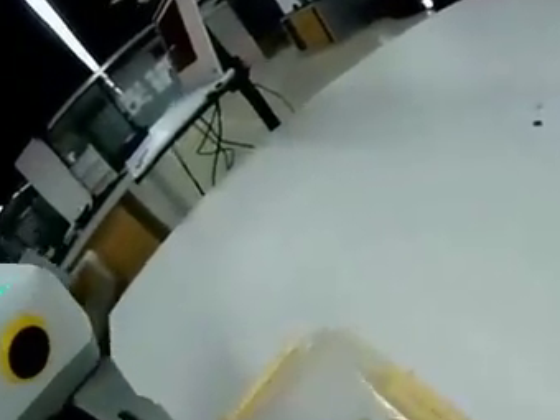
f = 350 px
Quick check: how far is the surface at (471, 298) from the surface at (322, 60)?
Roughly 473.3 centimetres in a straight line.
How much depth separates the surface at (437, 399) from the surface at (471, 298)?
Depth difference is 3.3 centimetres.
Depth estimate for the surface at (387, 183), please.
Roughly 36.0 centimetres.
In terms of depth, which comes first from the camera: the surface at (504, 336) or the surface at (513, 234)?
Going with the surface at (504, 336).
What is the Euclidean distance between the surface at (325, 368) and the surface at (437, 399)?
It comes to 9.5 centimetres.
